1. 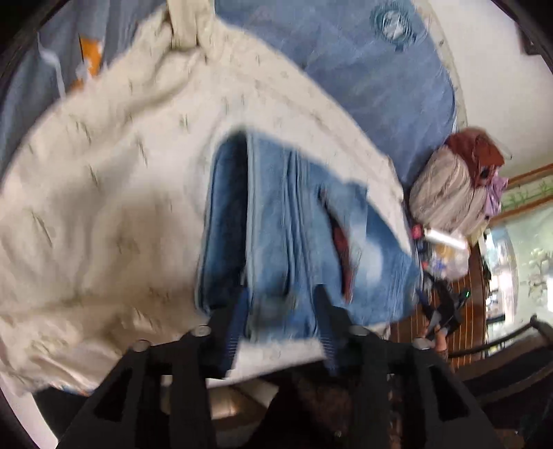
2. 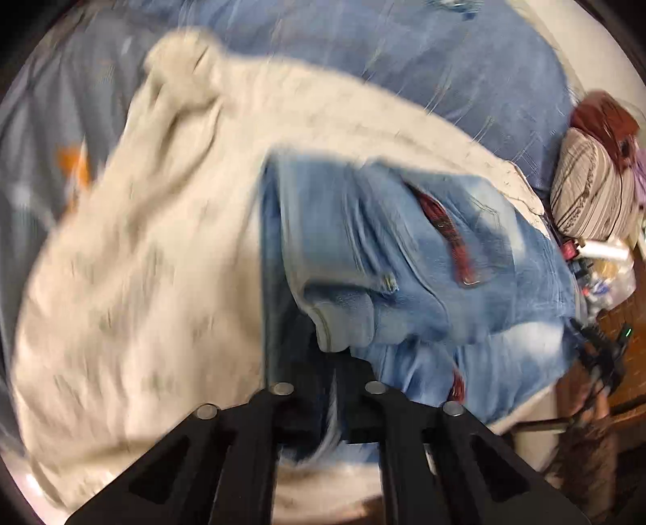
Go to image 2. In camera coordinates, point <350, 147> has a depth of 33.4 cm.
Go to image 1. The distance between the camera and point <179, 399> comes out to 4.3 cm.
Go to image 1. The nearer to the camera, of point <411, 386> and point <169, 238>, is point <411, 386>.
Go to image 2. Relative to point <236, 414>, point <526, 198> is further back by 47.9 cm.
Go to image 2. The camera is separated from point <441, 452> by 5.1 cm.
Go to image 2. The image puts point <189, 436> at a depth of 5.0 cm.
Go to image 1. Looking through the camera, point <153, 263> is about 13.2 cm away.
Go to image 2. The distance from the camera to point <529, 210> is 52.9 cm.
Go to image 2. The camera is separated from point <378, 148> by 35.7 cm.
